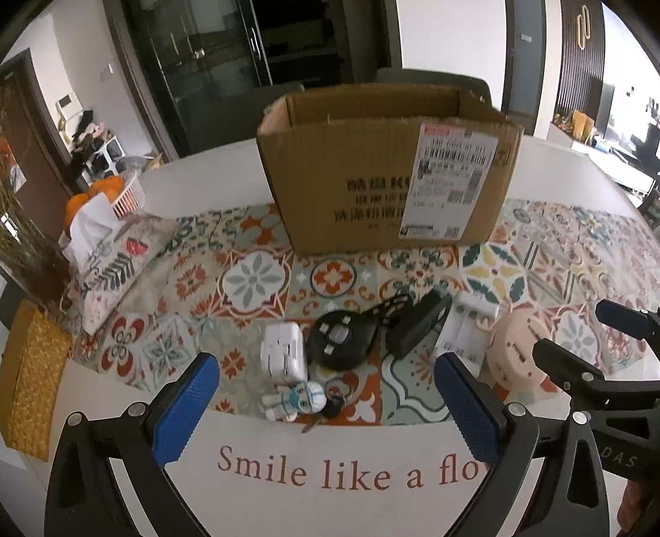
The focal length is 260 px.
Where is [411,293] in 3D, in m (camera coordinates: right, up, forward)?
(0.083, -0.025, 0.258)

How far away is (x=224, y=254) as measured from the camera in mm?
333

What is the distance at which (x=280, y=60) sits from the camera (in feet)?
7.677

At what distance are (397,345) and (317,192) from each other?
0.150 m

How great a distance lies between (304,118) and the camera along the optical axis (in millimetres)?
303

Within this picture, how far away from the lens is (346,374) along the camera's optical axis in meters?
0.216

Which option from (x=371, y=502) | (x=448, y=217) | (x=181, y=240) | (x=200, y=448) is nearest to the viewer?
(x=371, y=502)

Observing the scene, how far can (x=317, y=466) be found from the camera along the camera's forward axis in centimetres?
16.7

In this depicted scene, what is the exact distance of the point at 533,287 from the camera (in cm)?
23.6

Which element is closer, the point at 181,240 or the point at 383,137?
the point at 383,137

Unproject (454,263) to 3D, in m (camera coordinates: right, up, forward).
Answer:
(0.142, 0.007, 0.273)

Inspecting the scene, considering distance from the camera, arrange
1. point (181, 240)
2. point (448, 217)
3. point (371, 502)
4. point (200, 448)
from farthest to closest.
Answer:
point (181, 240) > point (448, 217) > point (200, 448) > point (371, 502)

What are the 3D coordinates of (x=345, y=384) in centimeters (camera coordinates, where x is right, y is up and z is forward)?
(1.4, -10.0, 21.0)

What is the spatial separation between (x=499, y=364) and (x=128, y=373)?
1.307 feet

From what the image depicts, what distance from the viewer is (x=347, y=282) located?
0.909ft

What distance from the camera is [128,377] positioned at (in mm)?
230

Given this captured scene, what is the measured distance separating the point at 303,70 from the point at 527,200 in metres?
3.163

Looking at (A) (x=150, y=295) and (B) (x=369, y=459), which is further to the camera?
(A) (x=150, y=295)

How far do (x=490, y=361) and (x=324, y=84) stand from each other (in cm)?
334.6

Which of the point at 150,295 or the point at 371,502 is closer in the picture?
the point at 371,502

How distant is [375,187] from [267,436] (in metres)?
0.239

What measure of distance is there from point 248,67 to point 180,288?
147.3 centimetres

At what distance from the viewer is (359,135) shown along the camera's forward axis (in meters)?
0.186
